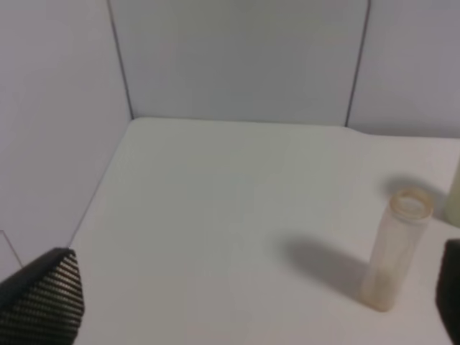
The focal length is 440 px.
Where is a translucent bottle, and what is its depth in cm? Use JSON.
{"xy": [407, 213], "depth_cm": 40.0}
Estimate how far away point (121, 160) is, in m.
0.72
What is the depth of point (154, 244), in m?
0.57
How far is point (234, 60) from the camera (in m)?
0.74
